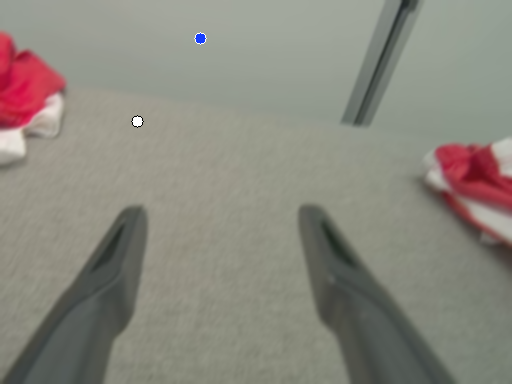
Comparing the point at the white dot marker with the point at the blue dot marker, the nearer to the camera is the point at the white dot marker.
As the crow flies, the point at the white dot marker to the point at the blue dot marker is 35.4 centimetres.
